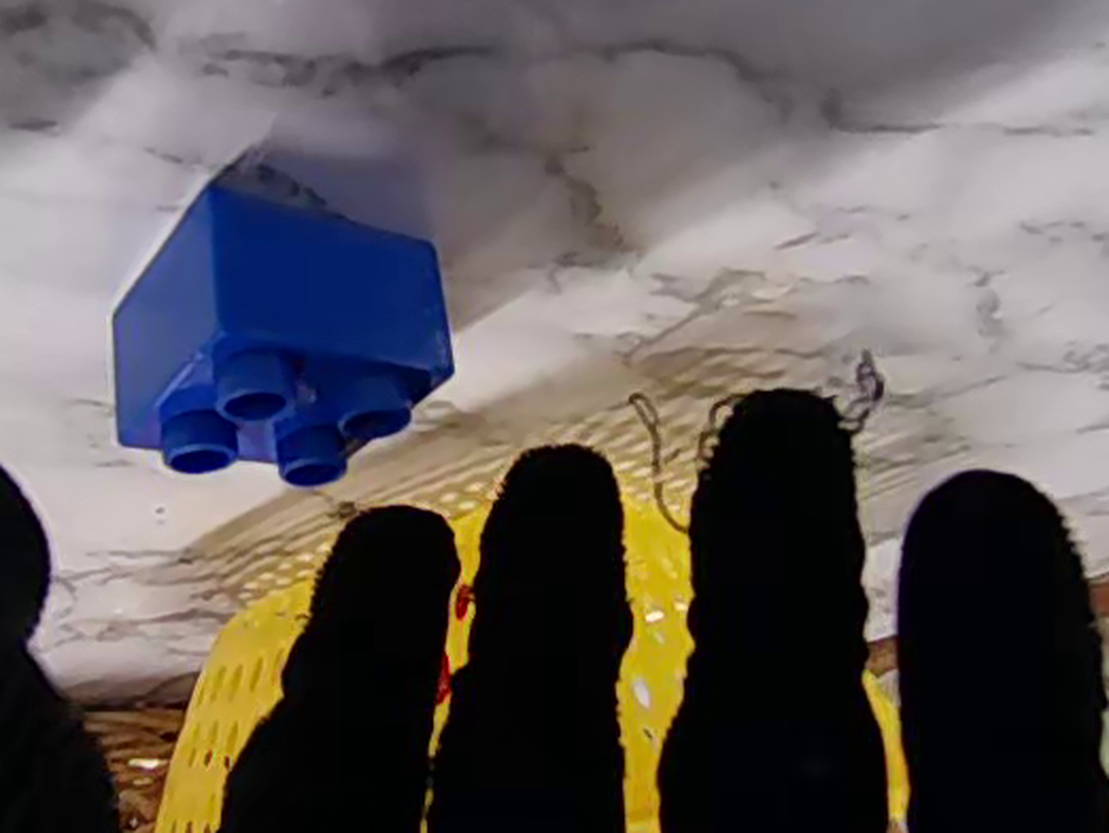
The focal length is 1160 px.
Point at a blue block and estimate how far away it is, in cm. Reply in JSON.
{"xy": [281, 319], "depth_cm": 12.9}
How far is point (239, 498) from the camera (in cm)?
21.9
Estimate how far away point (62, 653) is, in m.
0.297
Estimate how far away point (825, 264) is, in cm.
17.2
